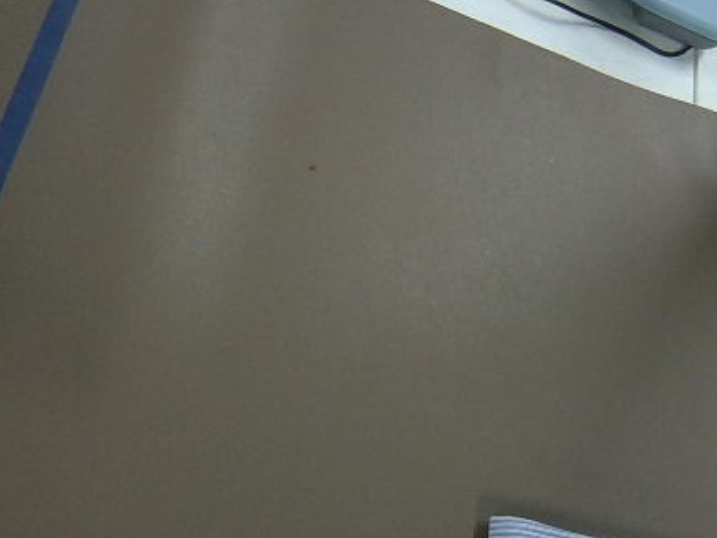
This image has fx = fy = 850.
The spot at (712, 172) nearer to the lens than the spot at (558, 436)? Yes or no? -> no
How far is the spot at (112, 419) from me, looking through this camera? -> 12.2 inches
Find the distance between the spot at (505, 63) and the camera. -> 17.2 inches
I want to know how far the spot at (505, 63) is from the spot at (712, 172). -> 5.1 inches
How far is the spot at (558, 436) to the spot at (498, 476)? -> 1.4 inches
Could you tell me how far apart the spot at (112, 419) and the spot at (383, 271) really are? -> 5.1 inches
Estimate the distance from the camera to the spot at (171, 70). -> 14.5 inches
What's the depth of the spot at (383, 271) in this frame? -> 14.6 inches
